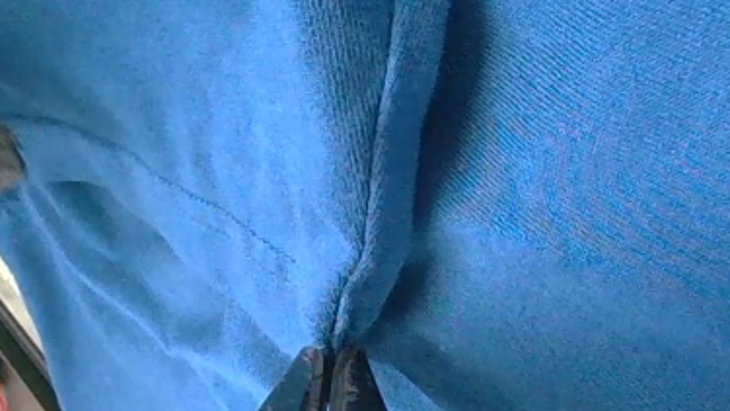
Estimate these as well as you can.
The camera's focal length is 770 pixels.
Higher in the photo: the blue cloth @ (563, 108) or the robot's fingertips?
the blue cloth @ (563, 108)
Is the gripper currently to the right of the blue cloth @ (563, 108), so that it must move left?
no
